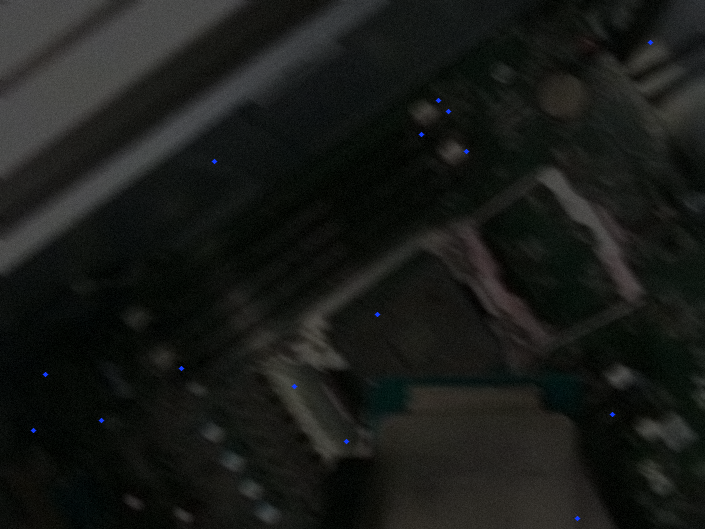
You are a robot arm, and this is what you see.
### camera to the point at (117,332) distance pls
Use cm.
34.1

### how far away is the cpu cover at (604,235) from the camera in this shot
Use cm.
30.7

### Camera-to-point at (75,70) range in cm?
36.4

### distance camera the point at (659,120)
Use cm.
30.9

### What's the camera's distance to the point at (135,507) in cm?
33.3

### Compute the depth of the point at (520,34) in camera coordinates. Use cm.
31.6

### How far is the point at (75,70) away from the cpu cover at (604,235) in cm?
25.9

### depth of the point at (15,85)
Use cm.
36.8

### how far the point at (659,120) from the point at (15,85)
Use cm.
30.2

